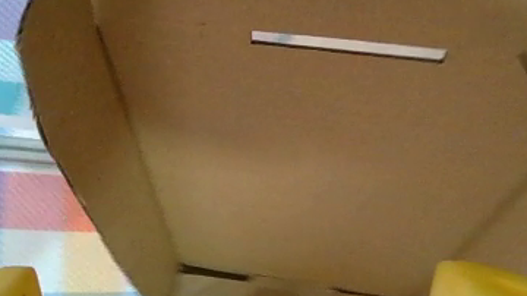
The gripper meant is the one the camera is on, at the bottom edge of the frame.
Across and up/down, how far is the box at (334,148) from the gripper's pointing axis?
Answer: Right: 1.6 inches and down: 2.0 inches
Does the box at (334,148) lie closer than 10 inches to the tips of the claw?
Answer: Yes
